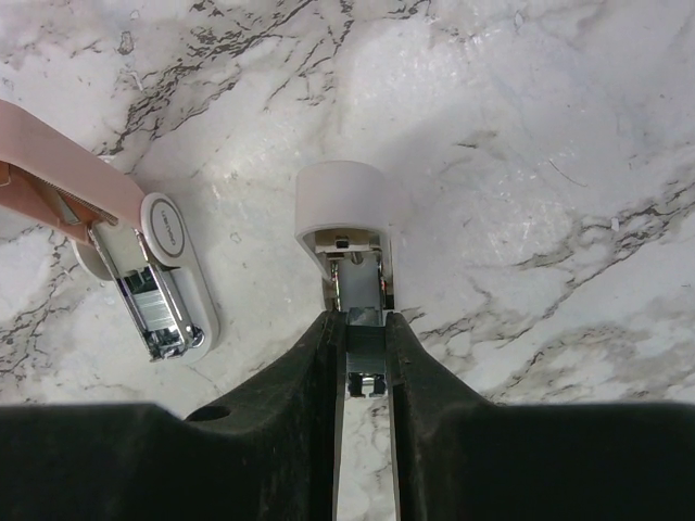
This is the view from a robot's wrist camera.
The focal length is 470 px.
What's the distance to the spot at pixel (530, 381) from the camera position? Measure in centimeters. 19 cm
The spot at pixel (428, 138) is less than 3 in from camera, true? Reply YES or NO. NO
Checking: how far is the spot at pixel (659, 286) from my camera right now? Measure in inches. 7 in
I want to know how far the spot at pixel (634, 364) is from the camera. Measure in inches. 7 in
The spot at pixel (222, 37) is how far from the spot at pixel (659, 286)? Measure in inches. 7 in
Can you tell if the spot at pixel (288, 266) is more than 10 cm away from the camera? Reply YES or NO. YES
